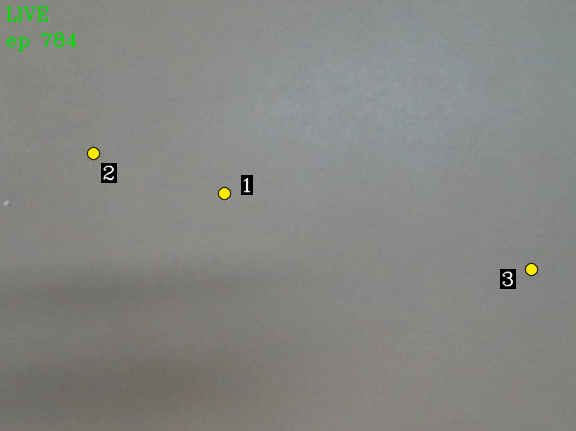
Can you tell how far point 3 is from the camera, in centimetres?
61.6cm

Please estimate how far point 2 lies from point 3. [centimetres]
41.9cm

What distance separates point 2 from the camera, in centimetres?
59.7cm

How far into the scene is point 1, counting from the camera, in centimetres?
60.3cm

